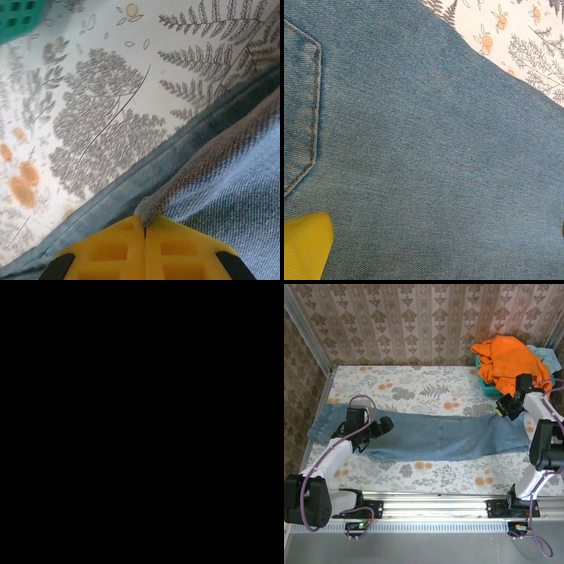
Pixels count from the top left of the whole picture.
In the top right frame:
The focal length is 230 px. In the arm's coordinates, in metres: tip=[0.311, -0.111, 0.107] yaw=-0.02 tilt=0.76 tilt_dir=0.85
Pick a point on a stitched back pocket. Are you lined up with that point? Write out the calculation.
Stitched back pocket: pixel (284, 113)
Going straight down, the gripper lands at: (389, 198)
Error right in the image ≈ -0.061 m
Error up in the image ≈ 0.052 m
Image right, in the arm's axes = (cos(yaw), sin(yaw)) = (cos(-0.02), sin(-0.02)) = (1.000, -0.020)
Image up, in the arm's axes = (-sin(yaw), cos(yaw)) = (0.020, 1.000)
Move = error right × image right + error up × image up = -0.061 × (1.000, -0.020) + 0.052 × (0.020, 1.000) = (-0.060, 0.053) m
Goal = tip + move = (0.311, -0.111) + (-0.060, 0.053) = (0.251, -0.058) m
Length of the move = √((-0.060)² + 0.053²) = 0.080 m
Lined up (within 0.02 m)? 0.080 ≥ 0.02, so no
